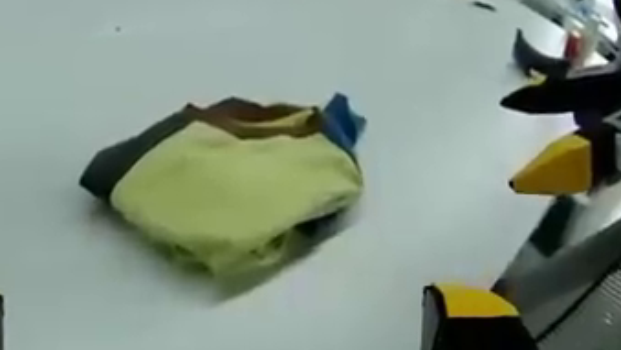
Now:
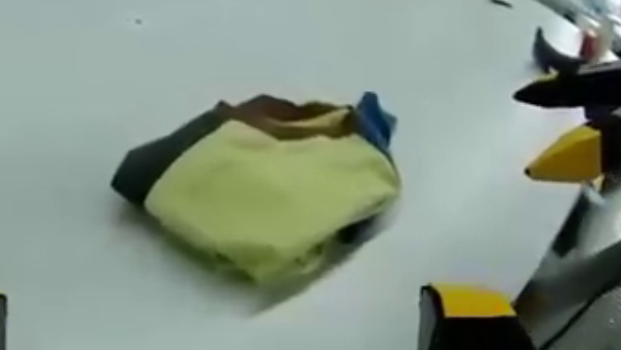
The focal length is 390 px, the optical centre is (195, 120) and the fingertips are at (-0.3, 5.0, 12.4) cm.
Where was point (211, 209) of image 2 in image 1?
[172, 204]
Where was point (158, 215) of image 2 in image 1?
[122, 209]
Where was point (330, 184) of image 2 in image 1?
[290, 180]
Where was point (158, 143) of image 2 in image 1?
[127, 143]
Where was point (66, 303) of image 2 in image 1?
[38, 295]
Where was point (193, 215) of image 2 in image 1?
[154, 209]
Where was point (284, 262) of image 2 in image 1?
[239, 254]
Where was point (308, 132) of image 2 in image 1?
[271, 132]
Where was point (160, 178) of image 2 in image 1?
[125, 175]
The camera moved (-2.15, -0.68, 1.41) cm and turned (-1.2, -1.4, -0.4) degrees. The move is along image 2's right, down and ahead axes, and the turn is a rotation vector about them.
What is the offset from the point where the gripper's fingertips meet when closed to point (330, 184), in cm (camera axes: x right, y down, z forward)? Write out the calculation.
Match in image 1: (290, 180)
Lens distortion: too large to triangulate
Estimated depth: about 28.4 cm
Right of the camera: about 10.4 cm
Down from the camera: about 4.9 cm
From the fingertips = (right, down, depth) - fingertips = (10.4, 4.9, 28.4) - (-0.3, 5.0, 12.4) = (10.7, -0.1, 16.0) cm
Between the fingers? no
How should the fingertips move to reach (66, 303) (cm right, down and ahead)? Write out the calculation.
Match in image 1: (38, 295)
Lens distortion: significant, but it mostly cancels in the depth
Without the rotation = (38, 295) rotated by (1.2, 1.4, 0.4) degrees = (49, 283)
Disparity in y = 283 - 303 = -20 px
Pixels from centre = 283 - 120 = 163 px
Depth = (focal length * move down - pixels from centre * move ahead) / disparity = (390 * (-0.68) - 163 * 1.41) / (-20) = (-265.2 - 229.83) / (-20) = -495.03 / (-20) = 24.8 cm
Right of the camera: about -9.3 cm
Down from the camera: about 13.2 cm
From the fingertips = (right, down, depth) - fingertips = (-9.3, 13.2, 24.8) - (-0.3, 5.0, 12.4) = (-9.0, 8.2, 12.4) cm
Between the fingers? no
